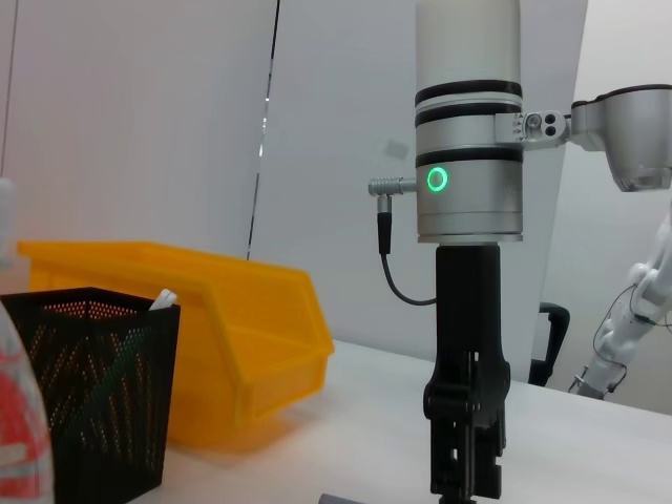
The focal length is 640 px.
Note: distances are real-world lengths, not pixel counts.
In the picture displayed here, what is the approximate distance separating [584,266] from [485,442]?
6.853 feet

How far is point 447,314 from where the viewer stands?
312 millimetres

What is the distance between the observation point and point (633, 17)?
2.162m

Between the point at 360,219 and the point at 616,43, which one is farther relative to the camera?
the point at 616,43

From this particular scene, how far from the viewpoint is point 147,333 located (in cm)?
35.2

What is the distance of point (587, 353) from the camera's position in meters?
2.259

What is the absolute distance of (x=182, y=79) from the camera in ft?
2.406

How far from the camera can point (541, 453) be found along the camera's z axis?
20.97 inches

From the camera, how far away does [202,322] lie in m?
0.426

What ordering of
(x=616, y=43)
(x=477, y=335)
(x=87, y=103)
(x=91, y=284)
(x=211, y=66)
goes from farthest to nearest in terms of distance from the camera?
(x=616, y=43) > (x=211, y=66) > (x=87, y=103) > (x=91, y=284) > (x=477, y=335)

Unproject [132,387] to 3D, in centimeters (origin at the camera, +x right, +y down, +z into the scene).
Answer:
(-10.6, 7.2, 34.9)

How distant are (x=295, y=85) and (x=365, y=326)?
13.43 inches

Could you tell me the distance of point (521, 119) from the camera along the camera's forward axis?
296mm

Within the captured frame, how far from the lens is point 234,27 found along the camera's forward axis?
2.651ft

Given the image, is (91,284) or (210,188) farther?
(210,188)

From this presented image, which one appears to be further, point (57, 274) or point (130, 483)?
point (57, 274)

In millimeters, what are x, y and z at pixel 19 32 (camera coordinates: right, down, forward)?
(-260, -188, 543)

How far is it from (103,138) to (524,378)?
558 mm

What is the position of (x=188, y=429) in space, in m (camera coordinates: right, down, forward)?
(-0.096, 0.121, 0.442)

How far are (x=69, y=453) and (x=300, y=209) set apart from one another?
23.15 inches

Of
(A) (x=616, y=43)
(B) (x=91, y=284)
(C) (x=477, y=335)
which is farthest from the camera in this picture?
(A) (x=616, y=43)

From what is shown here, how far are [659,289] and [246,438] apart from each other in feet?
5.013

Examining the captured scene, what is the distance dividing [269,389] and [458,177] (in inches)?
8.66
